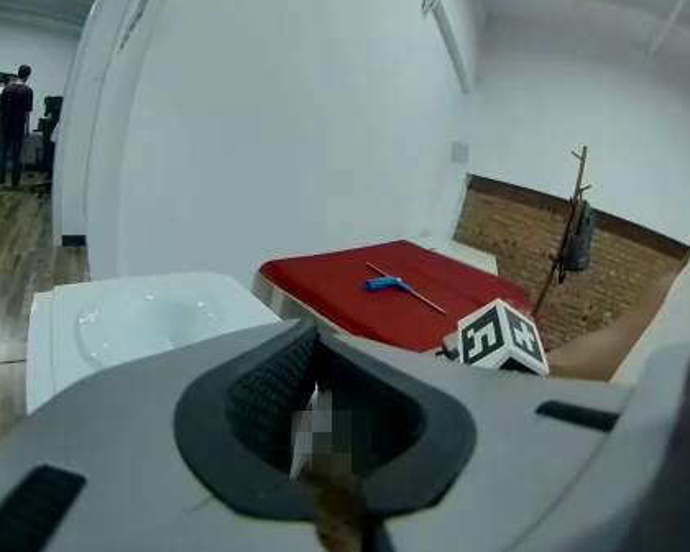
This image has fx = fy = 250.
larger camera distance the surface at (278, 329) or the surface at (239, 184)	the surface at (239, 184)
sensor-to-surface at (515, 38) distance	57 inches
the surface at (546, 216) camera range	73 inches
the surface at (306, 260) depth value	32 inches
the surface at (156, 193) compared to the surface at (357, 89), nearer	the surface at (156, 193)
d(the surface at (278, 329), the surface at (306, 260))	28 inches
